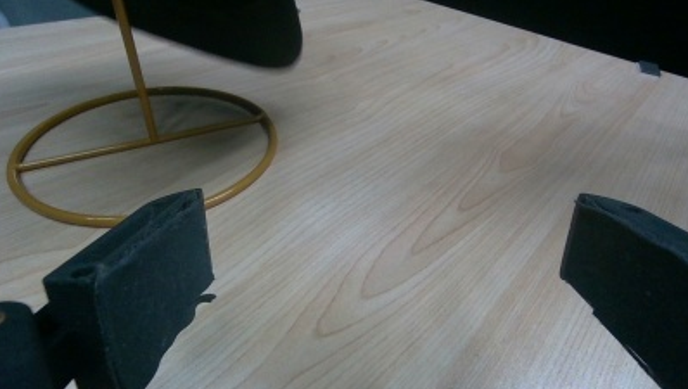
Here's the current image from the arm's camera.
1. How far does the camera sit from pixel column 562, row 80? No need to be exact. Reply in plain English.
Around 40 centimeters.
2. What's the range from the camera to pixel column 275, row 203? No need to be exact. Reply in plain English.
22 centimeters, roughly.
3. Judging by depth only, is pixel column 522, row 320 nearer to the viewer than pixel column 635, row 267?
No.
4. Work out how far pixel column 576, row 73 is from the camera's viewpoint. No need to be exact. Reply in plain English.
It's roughly 42 centimeters from the lens.
5. What's the z-distance of pixel column 467, row 87 from the camera? No need to be exact. Reply in plain English.
It's about 37 centimeters away.
6. What distance separates pixel column 560, row 253 from the camera? No need to be exact. Reply in plain English.
The depth is 20 centimeters.
